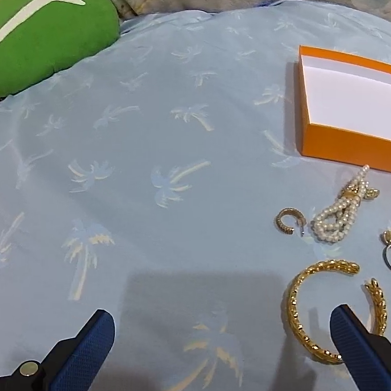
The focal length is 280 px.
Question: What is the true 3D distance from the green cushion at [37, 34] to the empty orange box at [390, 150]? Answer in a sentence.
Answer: I get 0.564 metres.

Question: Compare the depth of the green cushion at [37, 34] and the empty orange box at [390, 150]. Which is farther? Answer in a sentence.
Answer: I think the green cushion.

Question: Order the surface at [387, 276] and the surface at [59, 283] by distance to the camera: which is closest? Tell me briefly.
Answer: The surface at [387, 276], I think.

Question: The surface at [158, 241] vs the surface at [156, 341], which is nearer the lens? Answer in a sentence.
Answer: The nearer one is the surface at [156, 341].

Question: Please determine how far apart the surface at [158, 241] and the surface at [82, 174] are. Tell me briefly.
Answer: 0.102 metres

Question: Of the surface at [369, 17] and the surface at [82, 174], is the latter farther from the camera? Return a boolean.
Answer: False

